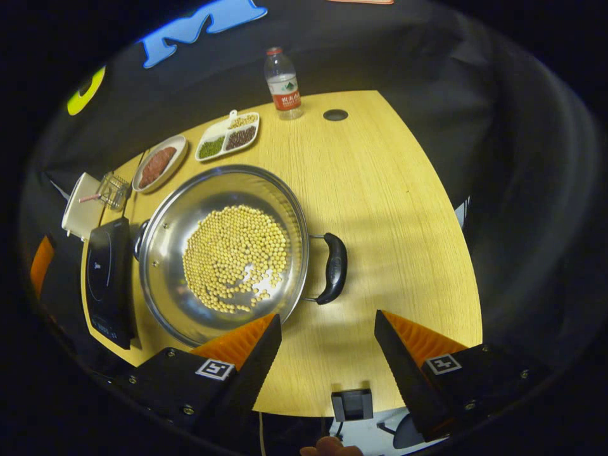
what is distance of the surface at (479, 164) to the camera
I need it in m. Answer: 0.46 metres
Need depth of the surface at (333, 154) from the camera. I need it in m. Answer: 0.35 metres
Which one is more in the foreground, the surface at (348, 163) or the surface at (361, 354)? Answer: The surface at (361, 354)
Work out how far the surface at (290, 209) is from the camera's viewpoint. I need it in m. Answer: 0.25 metres
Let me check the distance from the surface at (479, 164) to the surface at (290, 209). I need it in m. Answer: 0.67 metres
